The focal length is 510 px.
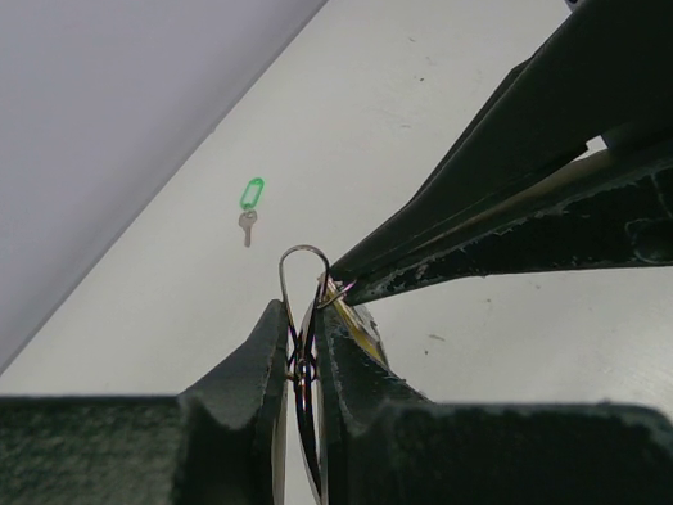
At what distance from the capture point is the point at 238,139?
714mm

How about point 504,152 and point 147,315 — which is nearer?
point 504,152

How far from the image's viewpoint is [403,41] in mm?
677

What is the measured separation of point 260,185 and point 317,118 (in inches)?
4.70

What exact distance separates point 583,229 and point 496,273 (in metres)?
0.021

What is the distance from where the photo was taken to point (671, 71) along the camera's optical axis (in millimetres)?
68

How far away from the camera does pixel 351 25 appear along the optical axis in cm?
74.1

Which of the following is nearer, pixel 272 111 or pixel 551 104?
pixel 551 104

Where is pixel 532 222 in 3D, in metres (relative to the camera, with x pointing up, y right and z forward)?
(0.005, 0.036, 0.094)

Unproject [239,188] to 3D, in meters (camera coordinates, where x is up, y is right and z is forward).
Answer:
(0.085, -0.129, 0.662)

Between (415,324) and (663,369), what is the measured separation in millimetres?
193

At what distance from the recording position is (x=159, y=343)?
1.917ft

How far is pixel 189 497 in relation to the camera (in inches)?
1.19

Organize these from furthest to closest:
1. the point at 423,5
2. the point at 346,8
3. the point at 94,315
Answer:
the point at 346,8, the point at 423,5, the point at 94,315

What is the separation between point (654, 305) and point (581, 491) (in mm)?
444

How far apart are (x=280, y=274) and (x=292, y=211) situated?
0.092 metres

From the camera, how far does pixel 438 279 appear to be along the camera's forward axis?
115 millimetres

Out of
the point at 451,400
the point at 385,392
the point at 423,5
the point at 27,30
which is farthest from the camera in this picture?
the point at 423,5

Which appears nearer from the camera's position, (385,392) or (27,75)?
(385,392)

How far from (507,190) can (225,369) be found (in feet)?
0.204

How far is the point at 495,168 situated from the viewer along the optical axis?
0.095 m

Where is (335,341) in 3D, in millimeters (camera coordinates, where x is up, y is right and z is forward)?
(-19, 0, 107)

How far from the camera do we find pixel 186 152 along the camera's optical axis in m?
0.745
